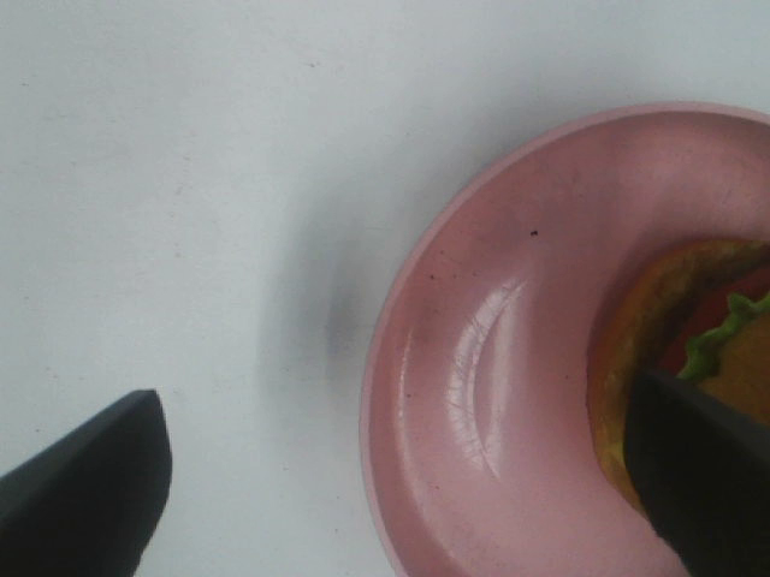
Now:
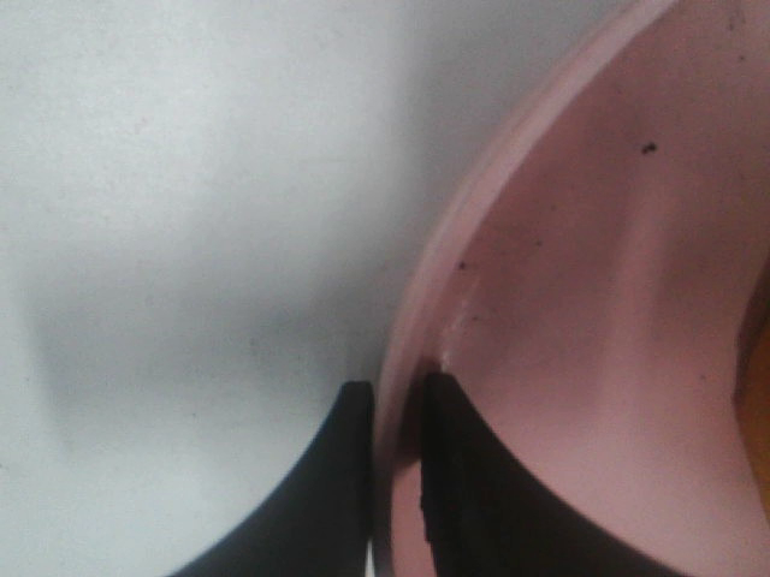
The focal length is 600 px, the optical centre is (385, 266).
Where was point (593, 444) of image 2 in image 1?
[521, 412]
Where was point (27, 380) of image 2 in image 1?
[218, 339]
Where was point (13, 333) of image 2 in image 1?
[218, 312]
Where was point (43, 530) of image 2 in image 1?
[203, 437]
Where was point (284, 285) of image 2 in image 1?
[353, 299]
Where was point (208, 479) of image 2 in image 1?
[299, 412]
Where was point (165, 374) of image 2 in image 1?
[287, 343]
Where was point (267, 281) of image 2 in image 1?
[345, 296]
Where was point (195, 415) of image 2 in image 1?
[298, 370]
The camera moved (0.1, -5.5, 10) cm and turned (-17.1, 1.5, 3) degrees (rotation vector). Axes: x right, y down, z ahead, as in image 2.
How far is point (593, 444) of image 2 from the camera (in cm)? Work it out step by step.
Same point in image 1: (521, 412)
Lens distortion: small
Corrected for the turn = (521, 412) rotated by (17.1, -1.5, -3) degrees = (504, 223)
Shift in y = 223 - 444 = -221 px
Pixels from centre = 223 - 266 = -43 px
Depth = (focal length * move down - pixels from centre * move ahead) / shift = (600 * (-5.5) - (-43) * 10) / (-221) = (-3300 - (-430)) / (-221) = -2870 / (-221) = 13.0 cm
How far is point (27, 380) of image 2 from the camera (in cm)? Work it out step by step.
Same point in image 1: (218, 339)
Lens distortion: small
Corrected for the turn = (218, 339) rotated by (17.1, -1.5, -3) degrees = (199, 168)
Shift in y = 168 - 380 = -212 px
Pixels from centre = 168 - 266 = -98 px
Depth = (focal length * move down - pixels from centre * move ahead) / shift = (600 * (-5.5) - (-98) * 10) / (-212) = (-3300 - (-980)) / (-212) = -2320 / (-212) = 10.9 cm
